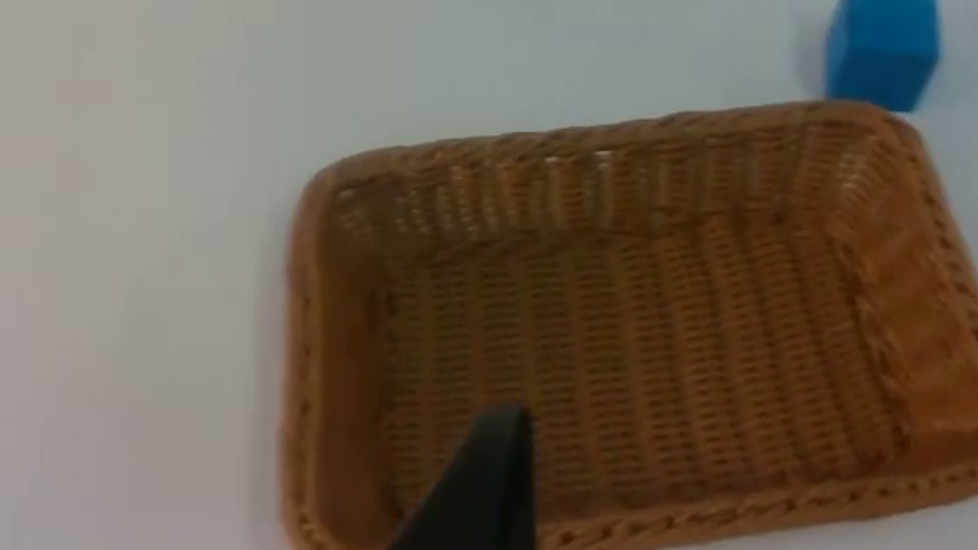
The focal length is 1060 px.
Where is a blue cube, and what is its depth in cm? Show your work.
Position in the image: (885, 33)
Opposite edges: (828, 41), (938, 51)
Apparent size = √((938 − 828)² + (51 − 41)²) = 110 px
Physical size ≈ 5.9 cm
Distance = focal length × physical size ÷ apparent size = 1060 × 5.9 ÷ 110 = 56.9 cm
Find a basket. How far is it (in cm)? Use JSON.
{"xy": [730, 306], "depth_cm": 51.1}
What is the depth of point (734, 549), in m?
0.457
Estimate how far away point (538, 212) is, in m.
0.518
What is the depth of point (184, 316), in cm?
51.4
